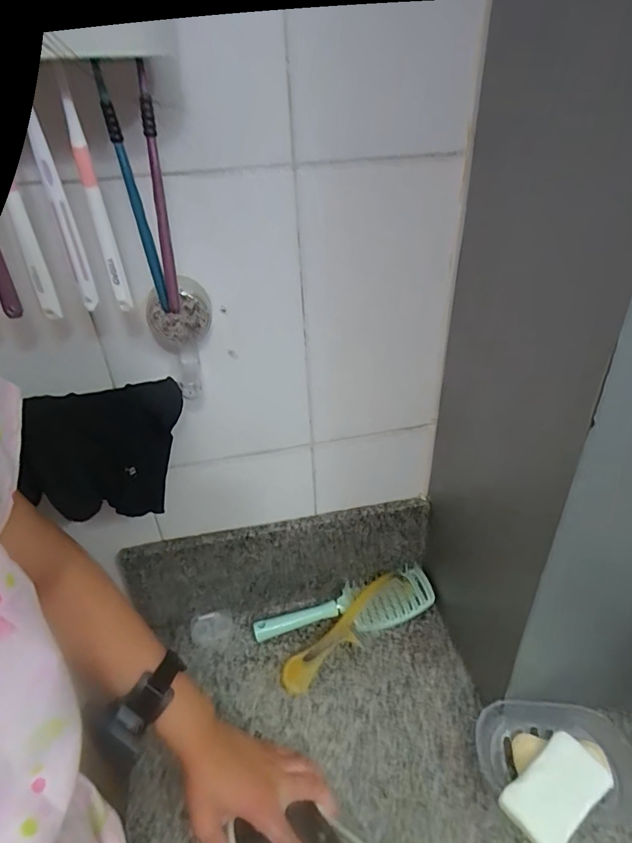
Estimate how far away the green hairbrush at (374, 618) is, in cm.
66.9
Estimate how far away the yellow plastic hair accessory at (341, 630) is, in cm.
64.2
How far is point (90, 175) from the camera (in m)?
0.339
